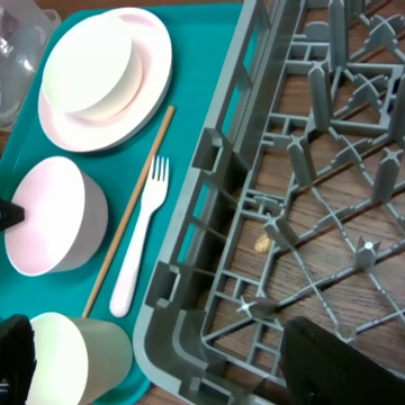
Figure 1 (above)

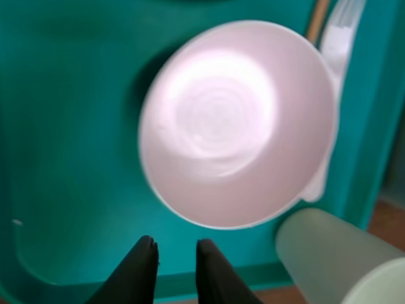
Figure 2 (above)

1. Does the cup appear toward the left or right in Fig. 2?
Right.
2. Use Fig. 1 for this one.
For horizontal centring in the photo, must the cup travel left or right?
Right.
